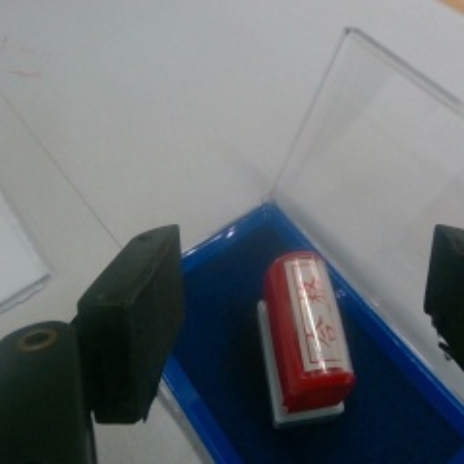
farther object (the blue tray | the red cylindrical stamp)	The blue tray
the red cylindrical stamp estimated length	2.0 inches
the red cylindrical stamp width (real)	0.9 inches
